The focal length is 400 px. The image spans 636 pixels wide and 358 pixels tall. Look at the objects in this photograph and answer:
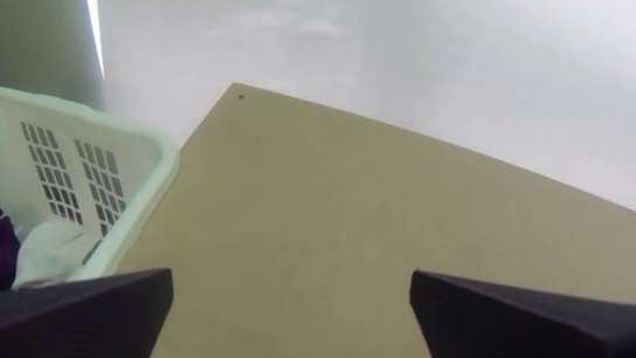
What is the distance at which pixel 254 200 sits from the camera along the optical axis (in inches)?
15.15

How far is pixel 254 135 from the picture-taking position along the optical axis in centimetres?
44.8

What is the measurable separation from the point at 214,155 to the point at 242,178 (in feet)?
0.15

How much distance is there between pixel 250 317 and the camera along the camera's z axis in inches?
11.94

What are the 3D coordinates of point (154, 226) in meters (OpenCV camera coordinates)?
(-0.150, 0.044, 0.349)

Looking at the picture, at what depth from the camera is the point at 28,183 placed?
53.7cm

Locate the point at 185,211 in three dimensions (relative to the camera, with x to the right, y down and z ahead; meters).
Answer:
(-0.125, 0.030, 0.365)

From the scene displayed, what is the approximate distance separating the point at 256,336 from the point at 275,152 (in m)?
0.21

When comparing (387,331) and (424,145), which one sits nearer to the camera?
(387,331)

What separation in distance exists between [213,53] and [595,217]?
2.066ft

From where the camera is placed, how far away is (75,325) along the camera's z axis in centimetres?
5.9

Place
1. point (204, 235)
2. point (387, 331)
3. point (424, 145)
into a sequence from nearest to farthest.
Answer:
1. point (387, 331)
2. point (204, 235)
3. point (424, 145)

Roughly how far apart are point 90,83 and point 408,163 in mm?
740

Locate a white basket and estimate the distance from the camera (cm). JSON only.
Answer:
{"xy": [149, 142], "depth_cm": 41.1}

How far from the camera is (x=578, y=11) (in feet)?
1.36

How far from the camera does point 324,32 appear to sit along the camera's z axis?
55.6 cm

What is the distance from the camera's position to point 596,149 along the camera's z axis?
0.53 m

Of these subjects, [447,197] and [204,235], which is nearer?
[204,235]
